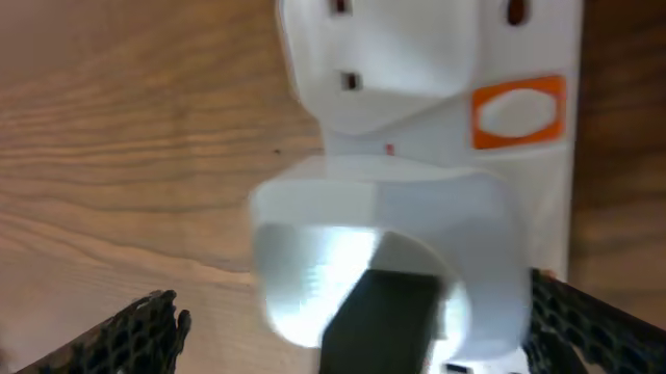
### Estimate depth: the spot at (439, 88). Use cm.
That's 8.1 centimetres.

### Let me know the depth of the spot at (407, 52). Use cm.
8.1 centimetres, roughly.

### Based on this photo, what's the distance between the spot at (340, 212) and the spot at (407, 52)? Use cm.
Around 4.2 centimetres.

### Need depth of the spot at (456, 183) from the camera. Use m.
Roughly 0.070 metres.

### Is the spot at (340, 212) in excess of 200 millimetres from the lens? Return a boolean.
false

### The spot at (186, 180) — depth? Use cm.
Roughly 17.4 centimetres.

